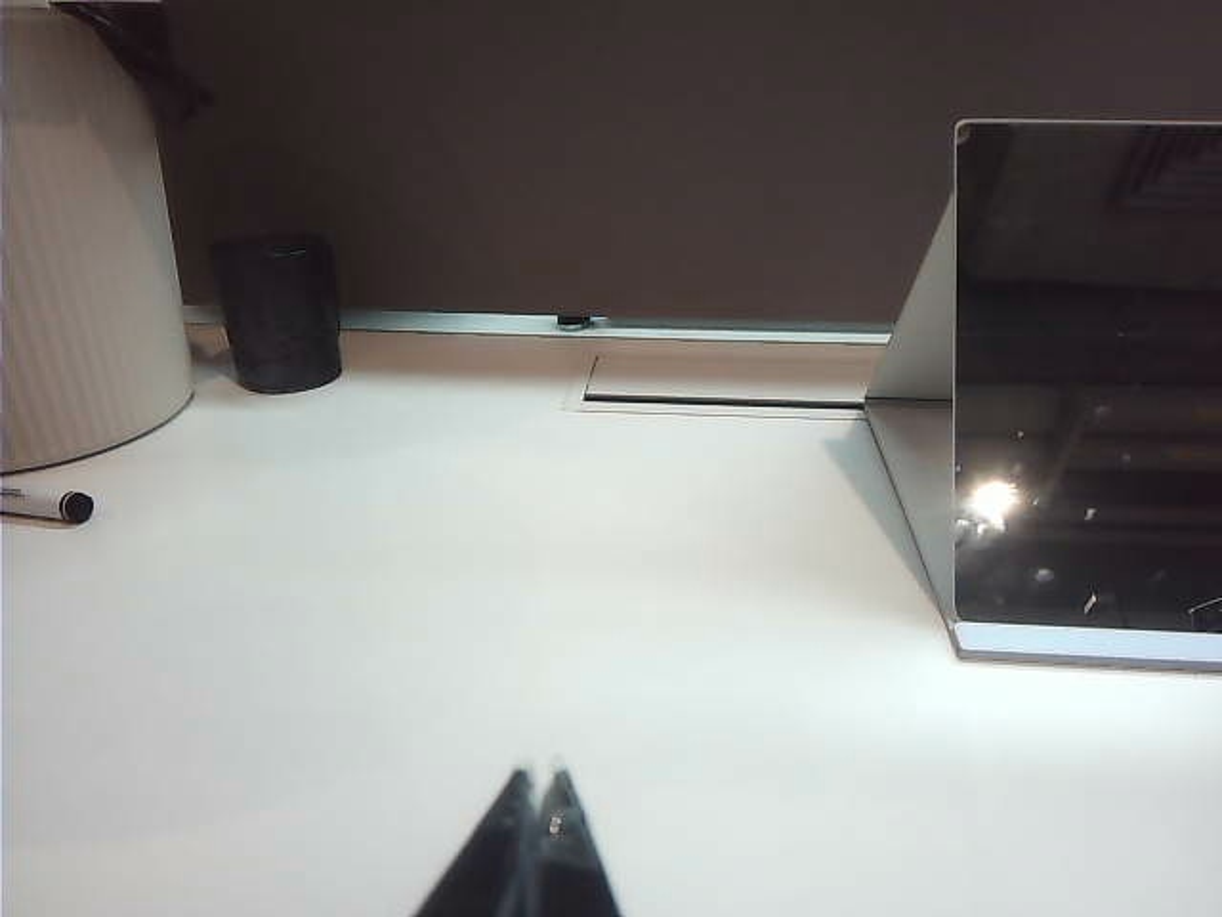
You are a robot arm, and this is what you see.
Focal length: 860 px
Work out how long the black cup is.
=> Approx. 11.1cm.
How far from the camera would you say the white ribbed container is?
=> Approx. 52.1cm.
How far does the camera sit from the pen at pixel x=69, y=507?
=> Approx. 45.4cm.
